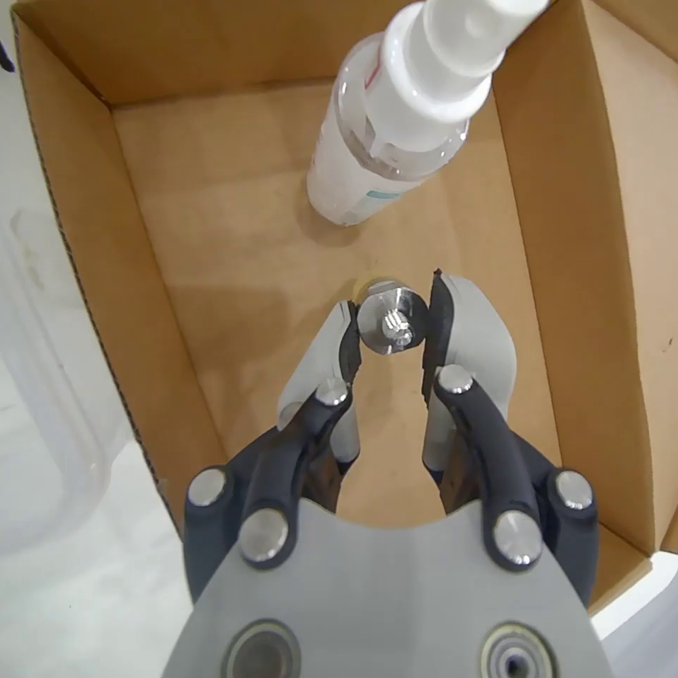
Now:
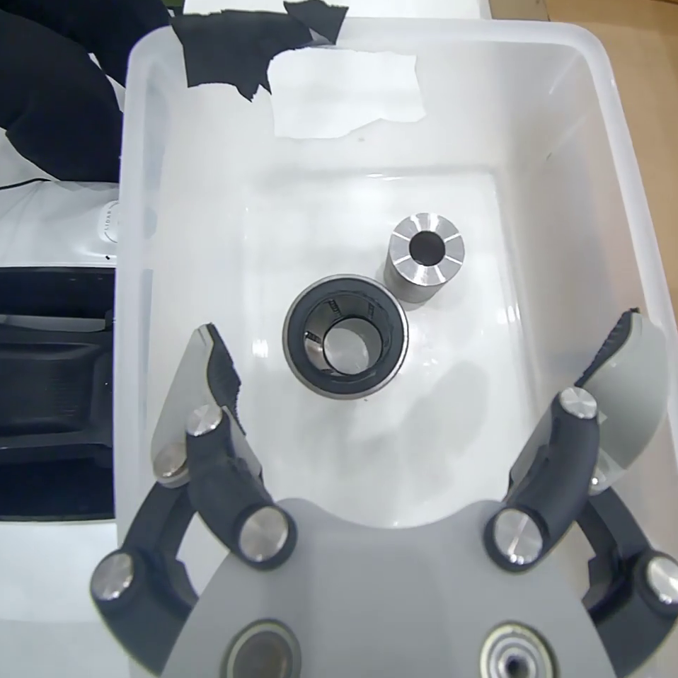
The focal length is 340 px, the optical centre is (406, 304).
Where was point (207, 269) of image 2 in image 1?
out of view
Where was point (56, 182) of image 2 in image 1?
out of view
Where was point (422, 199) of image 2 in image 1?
out of view
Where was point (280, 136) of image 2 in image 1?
out of view
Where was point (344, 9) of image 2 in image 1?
out of view
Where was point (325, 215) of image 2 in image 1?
out of view
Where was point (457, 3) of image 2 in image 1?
out of view
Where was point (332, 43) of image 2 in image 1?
out of view
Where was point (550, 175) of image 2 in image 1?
out of view
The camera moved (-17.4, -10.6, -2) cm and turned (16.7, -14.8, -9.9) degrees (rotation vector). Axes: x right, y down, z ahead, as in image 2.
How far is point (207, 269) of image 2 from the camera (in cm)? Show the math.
In image 1: out of view, so can't triangulate
Estimated depth ≈ 18.3 cm
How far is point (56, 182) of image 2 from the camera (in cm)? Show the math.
In image 1: out of view, so can't triangulate
Estimated depth ≈ 44.7 cm
